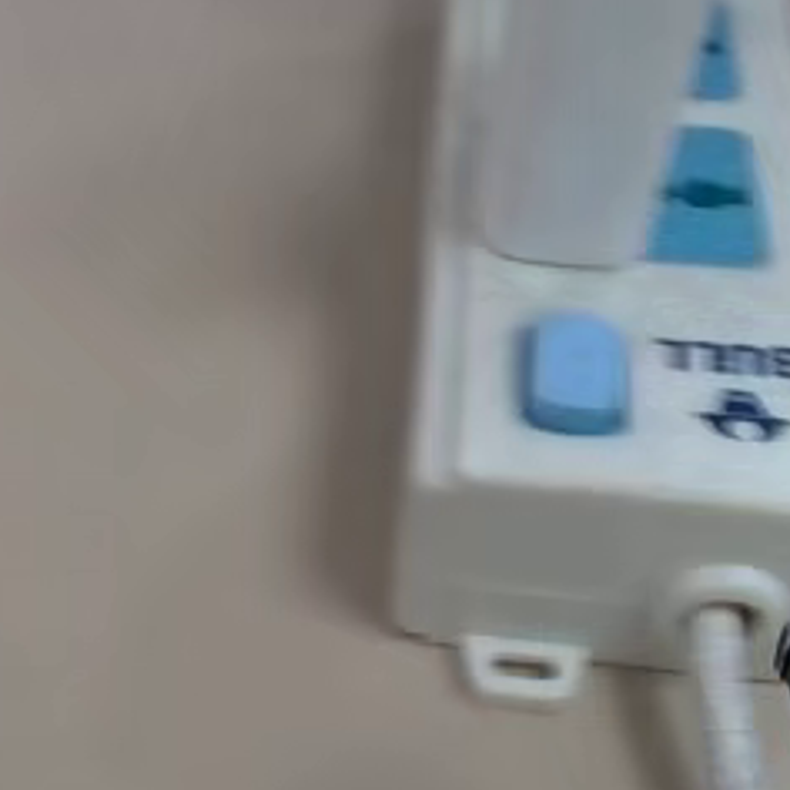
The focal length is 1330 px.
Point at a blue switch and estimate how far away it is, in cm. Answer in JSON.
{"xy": [577, 376], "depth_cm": 16.3}
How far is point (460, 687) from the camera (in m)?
0.179
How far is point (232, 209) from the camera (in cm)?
23.9
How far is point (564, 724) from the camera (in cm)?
17.6
